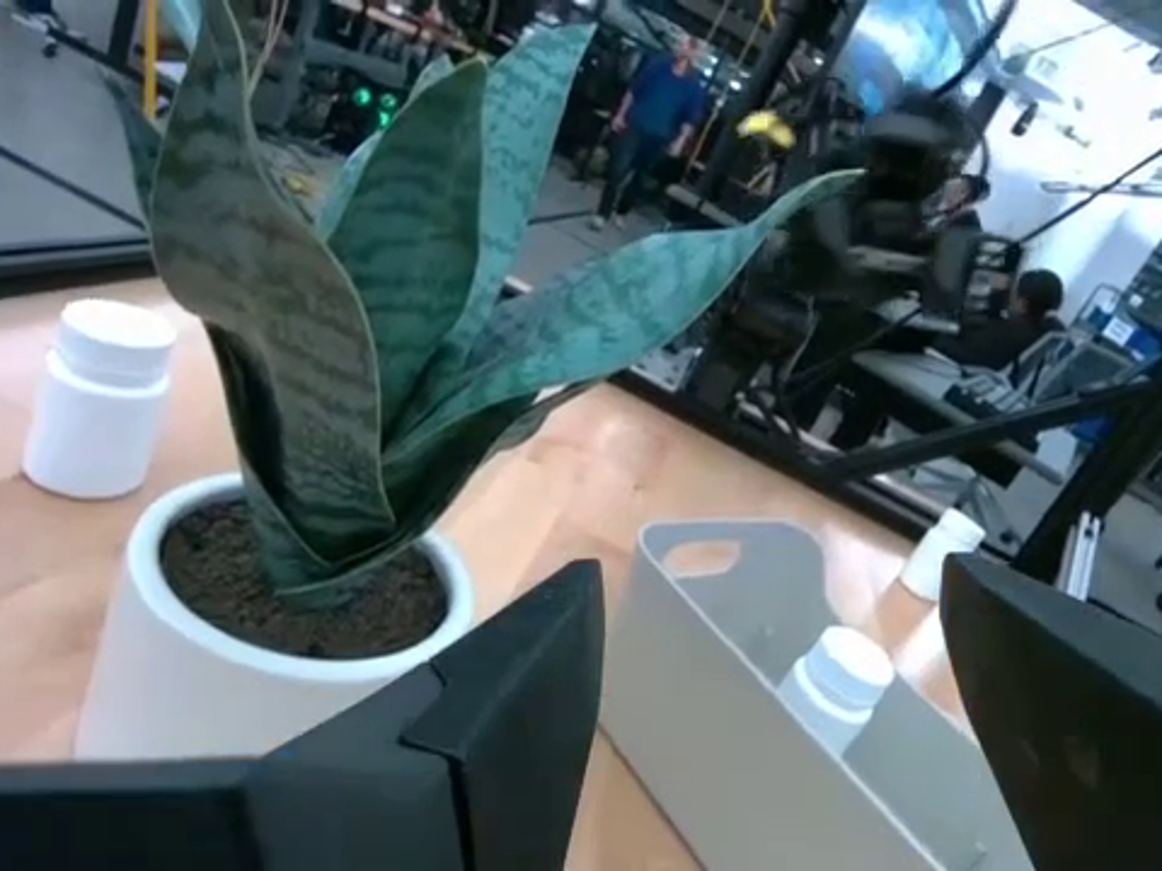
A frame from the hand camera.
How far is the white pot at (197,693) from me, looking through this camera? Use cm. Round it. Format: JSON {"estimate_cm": 20}
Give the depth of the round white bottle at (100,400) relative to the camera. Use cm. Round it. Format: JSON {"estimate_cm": 30}
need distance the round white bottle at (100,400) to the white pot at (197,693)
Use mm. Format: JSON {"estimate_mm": 162}
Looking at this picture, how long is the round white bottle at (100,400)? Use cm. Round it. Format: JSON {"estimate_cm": 8}
